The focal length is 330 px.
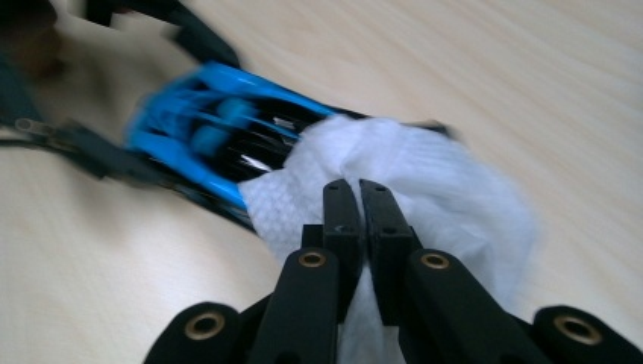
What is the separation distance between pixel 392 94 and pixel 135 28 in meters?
0.183

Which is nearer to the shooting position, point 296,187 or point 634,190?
point 296,187

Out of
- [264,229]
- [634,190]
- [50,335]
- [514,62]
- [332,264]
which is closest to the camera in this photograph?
[332,264]

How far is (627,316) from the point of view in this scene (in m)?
0.131

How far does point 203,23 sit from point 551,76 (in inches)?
7.82

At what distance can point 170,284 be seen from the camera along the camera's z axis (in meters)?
0.140

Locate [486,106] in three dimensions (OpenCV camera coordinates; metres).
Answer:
(0.093, -0.042, 0.185)

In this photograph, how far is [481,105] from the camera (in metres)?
0.185

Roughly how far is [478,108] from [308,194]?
0.417 ft

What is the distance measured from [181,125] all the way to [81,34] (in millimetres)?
148

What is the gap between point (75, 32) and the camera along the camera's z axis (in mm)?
228

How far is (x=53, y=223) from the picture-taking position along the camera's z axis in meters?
0.154

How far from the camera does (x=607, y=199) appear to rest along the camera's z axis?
0.507 feet

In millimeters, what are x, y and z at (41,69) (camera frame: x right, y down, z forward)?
(-173, -70, 202)

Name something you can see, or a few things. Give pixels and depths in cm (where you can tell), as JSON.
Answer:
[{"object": "car", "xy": [205, 126], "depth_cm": 15.1}, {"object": "wipe", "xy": [432, 188]}]

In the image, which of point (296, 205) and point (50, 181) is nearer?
point (296, 205)

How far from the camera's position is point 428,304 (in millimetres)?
57

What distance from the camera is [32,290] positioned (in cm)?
13.9
